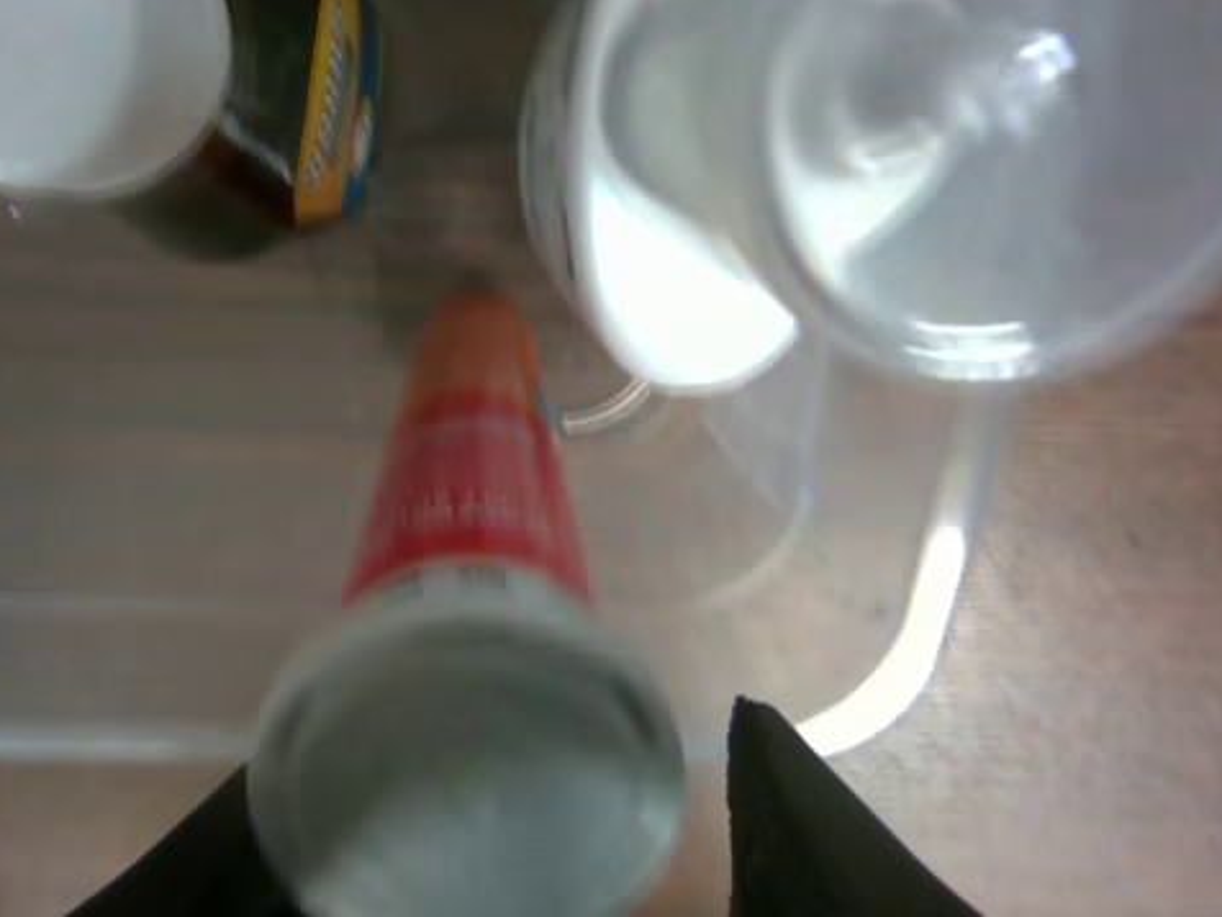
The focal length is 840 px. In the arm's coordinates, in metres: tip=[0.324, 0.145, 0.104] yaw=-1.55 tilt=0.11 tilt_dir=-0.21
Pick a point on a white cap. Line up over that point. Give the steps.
White cap: pixel (39, 91)
Spot straight below the gripper: (489, 446)
Offset right in the picture ≈ -0.040 m
Offset up in the picture ≈ 0.069 m
Picture right, in the arm's axes = (cos(yaw), sin(yaw)) = (cos(-1.55), sin(-1.55)) = (0.021, -1.000)
Picture up, in the arm's axes = (-sin(yaw), cos(yaw)) = (1.000, 0.021)
Move = offset right * picture right + offset up * picture up = -0.040 * (0.021, -1.000) + 0.069 * (1.000, 0.021) = (0.068, 0.041) m
Target = tip + move = (0.324, 0.145) + (0.068, 0.041) = (0.392, 0.186) m
Distance to move = sqrt(0.068^2 + 0.041^2) = 0.079 m
Lined up already (within 0.02 m)? 0.079 >= 0.02, so no
